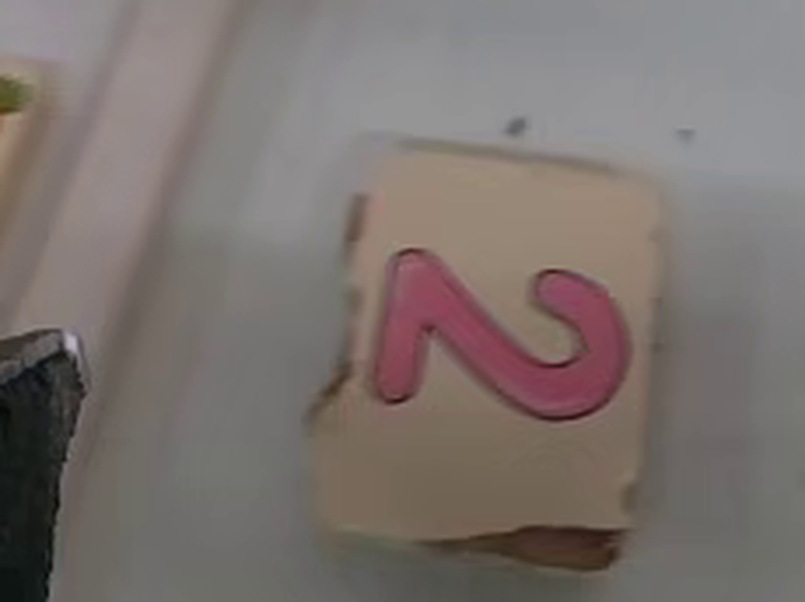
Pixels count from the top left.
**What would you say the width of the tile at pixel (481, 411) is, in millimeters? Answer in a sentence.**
I'd say 26 mm.

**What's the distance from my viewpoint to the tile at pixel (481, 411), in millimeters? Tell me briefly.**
115 mm, roughly.

